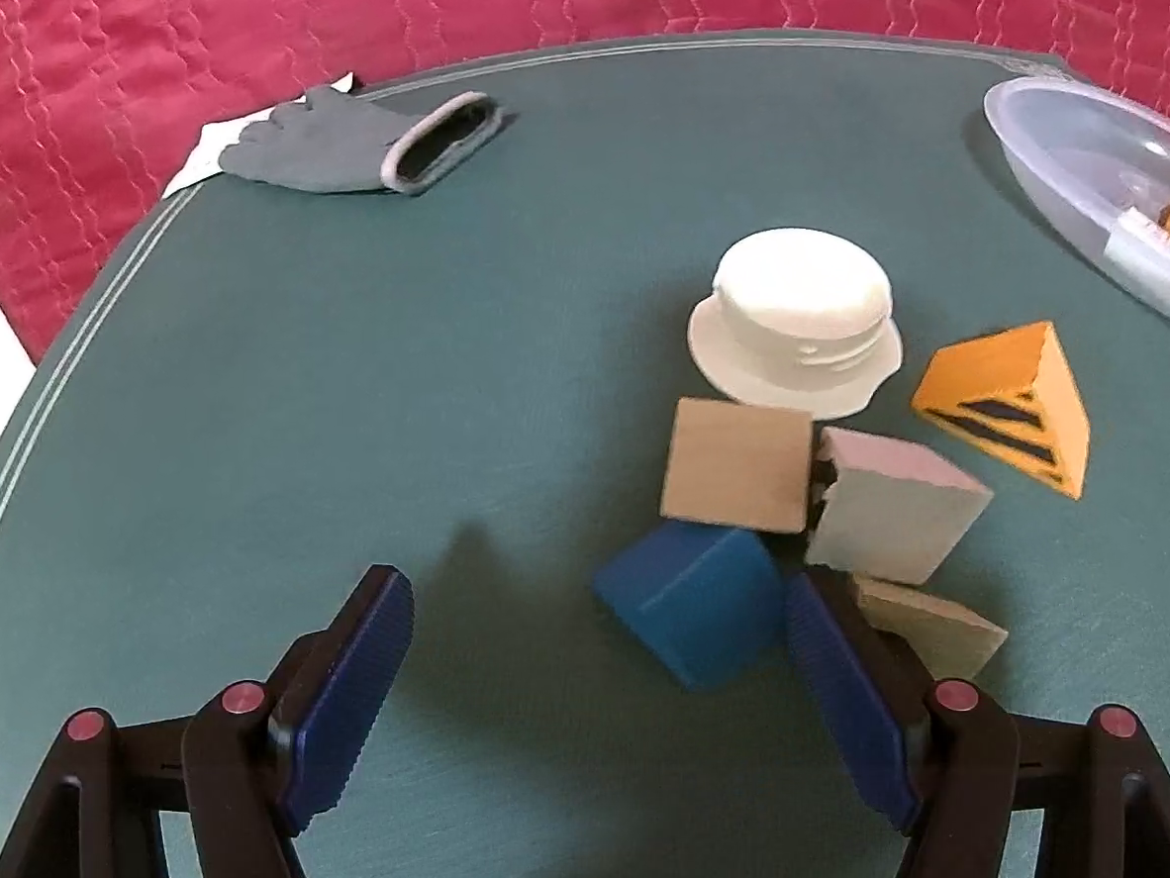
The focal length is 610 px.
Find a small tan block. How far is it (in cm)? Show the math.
Location: (739, 461)
Endpoints: (668, 456), (809, 474)
Span in the image = sqrt((809 - 668)**2 + (474 - 456)**2) = 142 px
Physical span ~ 3.0 cm
Distance = focal length * physical span / span in the image = 610 * 3.0 / 142 = 12.9 cm
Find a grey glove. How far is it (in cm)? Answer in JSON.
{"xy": [333, 140], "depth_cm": 28.8}
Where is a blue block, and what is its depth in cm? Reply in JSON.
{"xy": [696, 590], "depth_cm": 11.1}
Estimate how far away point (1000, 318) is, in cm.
17.4
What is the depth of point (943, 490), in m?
0.098
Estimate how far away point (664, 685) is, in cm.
11.6
